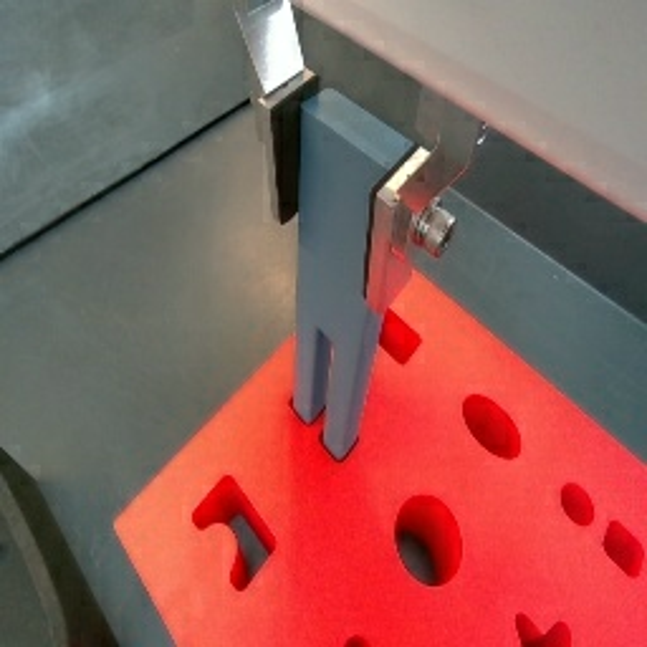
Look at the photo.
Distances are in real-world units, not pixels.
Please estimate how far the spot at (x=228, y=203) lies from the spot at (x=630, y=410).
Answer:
My estimate is 37.0 centimetres.
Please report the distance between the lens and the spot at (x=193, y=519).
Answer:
Estimated at 20.5 centimetres.
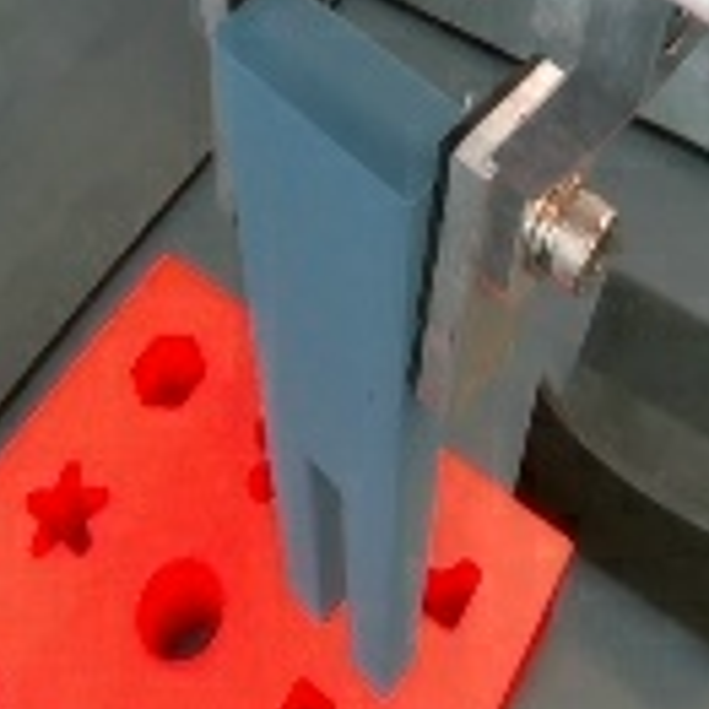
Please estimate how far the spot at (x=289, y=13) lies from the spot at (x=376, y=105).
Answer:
My estimate is 2.0 centimetres.
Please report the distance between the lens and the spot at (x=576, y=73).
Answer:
Estimated at 11.3 centimetres.
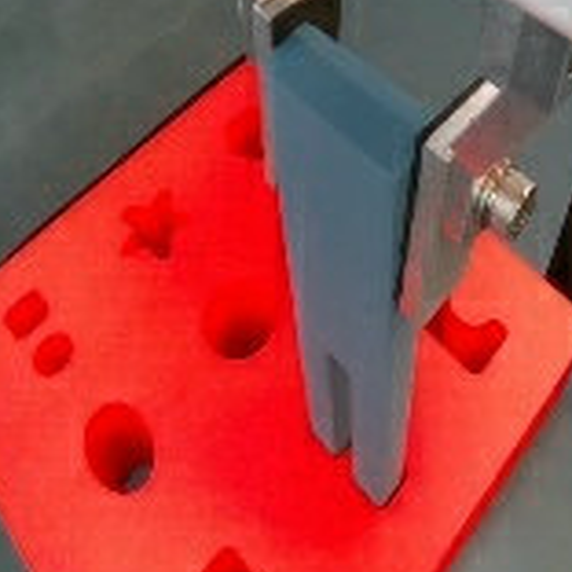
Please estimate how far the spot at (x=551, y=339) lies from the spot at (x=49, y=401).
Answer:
My estimate is 22.5 centimetres.
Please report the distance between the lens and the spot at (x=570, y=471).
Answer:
Estimated at 27.1 centimetres.
